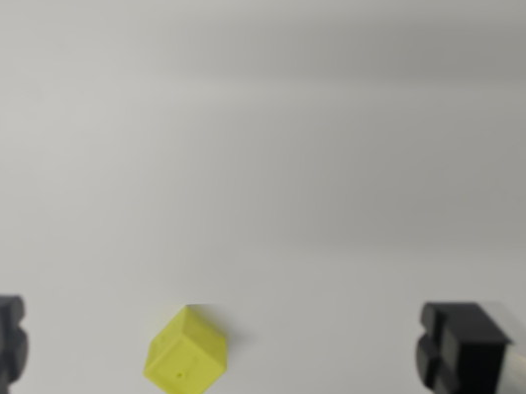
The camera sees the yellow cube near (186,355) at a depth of 45.1 centimeters.
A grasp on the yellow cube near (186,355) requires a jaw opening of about 8.4 centimeters.
